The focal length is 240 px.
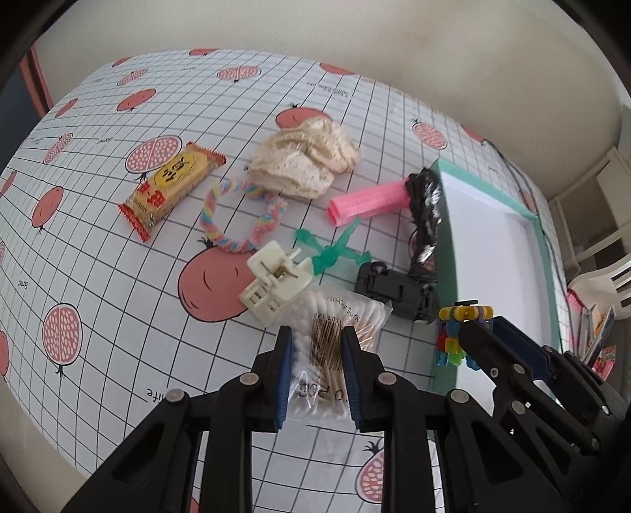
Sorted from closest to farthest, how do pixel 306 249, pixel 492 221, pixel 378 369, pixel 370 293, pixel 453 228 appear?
1. pixel 378 369
2. pixel 370 293
3. pixel 306 249
4. pixel 453 228
5. pixel 492 221

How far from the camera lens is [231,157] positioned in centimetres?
21.9

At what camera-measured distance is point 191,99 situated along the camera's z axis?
0.246m

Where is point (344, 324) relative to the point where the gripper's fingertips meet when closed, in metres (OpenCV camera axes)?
(0.016, -0.007, -0.007)

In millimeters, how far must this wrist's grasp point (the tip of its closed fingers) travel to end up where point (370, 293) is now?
60

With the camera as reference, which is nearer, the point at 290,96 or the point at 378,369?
the point at 378,369

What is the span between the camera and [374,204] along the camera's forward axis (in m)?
0.201

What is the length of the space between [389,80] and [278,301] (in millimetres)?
516

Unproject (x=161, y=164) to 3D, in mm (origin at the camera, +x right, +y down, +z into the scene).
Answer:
(-163, -114, 202)

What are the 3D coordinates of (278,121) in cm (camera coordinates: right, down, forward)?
(-4.4, -18.1, 25.0)

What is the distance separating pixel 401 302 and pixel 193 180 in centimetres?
20.0

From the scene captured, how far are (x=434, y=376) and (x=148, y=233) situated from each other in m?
0.274

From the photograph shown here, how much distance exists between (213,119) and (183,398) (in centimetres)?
29.6

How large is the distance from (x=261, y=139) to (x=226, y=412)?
0.845ft

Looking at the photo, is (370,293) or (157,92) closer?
(370,293)

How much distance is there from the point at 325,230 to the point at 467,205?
0.664 ft

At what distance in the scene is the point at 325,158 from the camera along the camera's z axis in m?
0.195

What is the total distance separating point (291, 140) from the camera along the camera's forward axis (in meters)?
0.201

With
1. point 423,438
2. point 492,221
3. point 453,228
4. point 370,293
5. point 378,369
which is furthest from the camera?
point 492,221

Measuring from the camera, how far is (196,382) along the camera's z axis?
14.9cm

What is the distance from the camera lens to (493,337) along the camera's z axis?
100mm

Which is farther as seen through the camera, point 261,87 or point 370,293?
point 261,87

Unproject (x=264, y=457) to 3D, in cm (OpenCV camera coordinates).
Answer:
(-3.7, 13.8, 13.9)

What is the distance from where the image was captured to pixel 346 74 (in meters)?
0.332

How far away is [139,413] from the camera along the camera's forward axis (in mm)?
128

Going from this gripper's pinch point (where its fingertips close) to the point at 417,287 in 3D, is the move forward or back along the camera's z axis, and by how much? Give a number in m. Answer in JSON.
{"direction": "forward", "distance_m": 0.051}

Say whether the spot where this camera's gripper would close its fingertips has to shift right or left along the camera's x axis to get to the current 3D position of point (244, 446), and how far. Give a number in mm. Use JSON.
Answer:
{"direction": "left", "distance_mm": 19}
